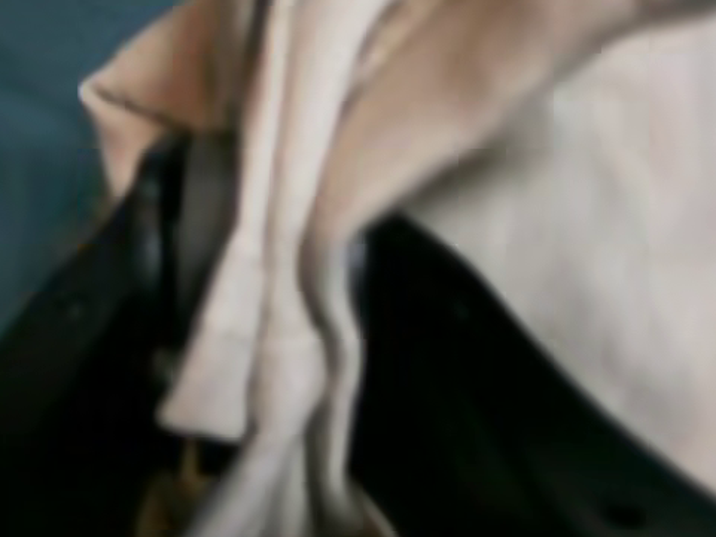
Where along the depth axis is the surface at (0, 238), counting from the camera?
12.4 in
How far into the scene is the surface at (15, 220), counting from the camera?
12.3 in
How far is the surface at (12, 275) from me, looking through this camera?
12.1 in
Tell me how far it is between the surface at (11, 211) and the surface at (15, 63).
2.8 in
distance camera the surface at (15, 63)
13.3 in
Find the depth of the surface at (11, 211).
12.4 in
